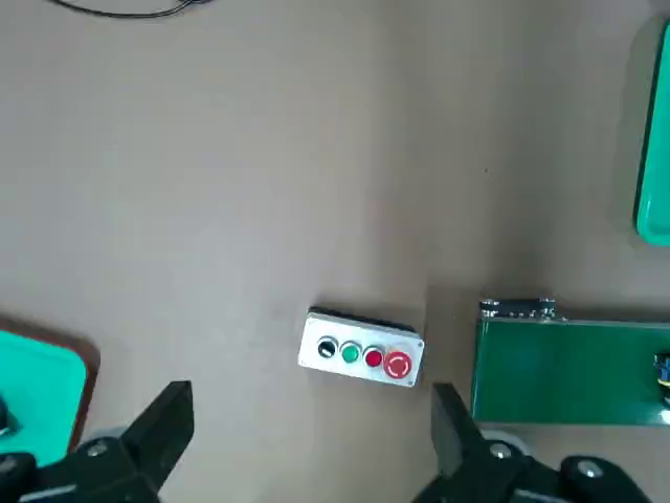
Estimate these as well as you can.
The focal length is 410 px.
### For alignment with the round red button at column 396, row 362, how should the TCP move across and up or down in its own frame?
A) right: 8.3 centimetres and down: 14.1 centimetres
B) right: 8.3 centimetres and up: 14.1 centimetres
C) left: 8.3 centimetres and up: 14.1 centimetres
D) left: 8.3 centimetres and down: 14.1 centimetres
A

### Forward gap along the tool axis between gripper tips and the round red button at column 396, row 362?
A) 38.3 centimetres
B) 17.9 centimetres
A

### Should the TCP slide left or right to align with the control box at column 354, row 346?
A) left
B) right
B

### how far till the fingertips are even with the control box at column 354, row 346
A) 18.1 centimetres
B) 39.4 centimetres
B

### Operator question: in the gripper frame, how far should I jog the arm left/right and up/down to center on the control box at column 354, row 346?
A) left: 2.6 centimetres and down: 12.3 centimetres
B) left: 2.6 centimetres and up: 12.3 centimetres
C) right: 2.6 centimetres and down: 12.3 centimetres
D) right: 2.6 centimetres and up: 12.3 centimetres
C

